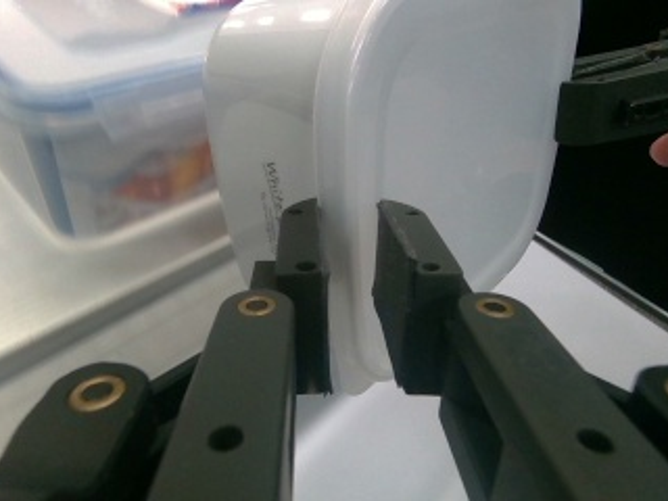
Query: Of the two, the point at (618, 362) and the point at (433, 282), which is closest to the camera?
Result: point at (433, 282)
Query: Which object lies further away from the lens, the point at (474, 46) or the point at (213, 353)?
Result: point at (474, 46)
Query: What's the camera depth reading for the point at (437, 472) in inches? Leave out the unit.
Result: 13.7
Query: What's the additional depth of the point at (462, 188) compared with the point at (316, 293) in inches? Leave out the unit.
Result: 3.5
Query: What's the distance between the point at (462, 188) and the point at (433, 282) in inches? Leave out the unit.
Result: 3.9
